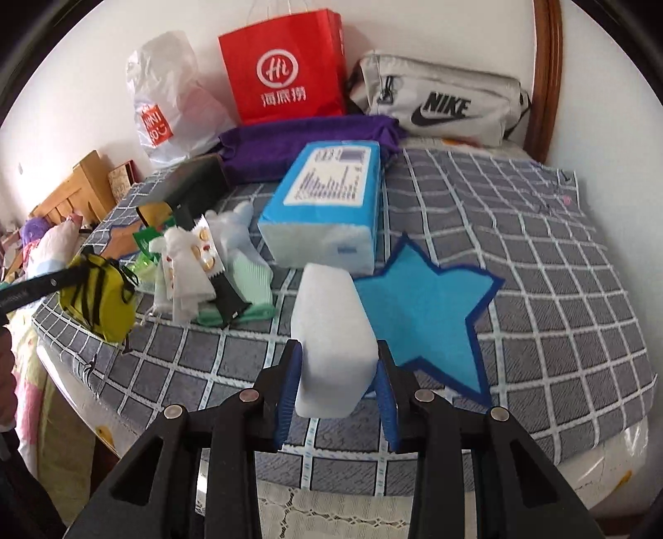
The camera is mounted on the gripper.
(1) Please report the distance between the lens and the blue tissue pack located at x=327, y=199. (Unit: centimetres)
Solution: around 19.3 centimetres
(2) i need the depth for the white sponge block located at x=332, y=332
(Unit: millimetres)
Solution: around 111 millimetres
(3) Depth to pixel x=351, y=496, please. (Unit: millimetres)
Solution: around 111 millimetres
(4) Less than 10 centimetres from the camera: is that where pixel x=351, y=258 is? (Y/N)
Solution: N
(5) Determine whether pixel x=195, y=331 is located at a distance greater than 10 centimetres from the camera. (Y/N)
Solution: Y
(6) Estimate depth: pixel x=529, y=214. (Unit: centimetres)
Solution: around 24.8 centimetres
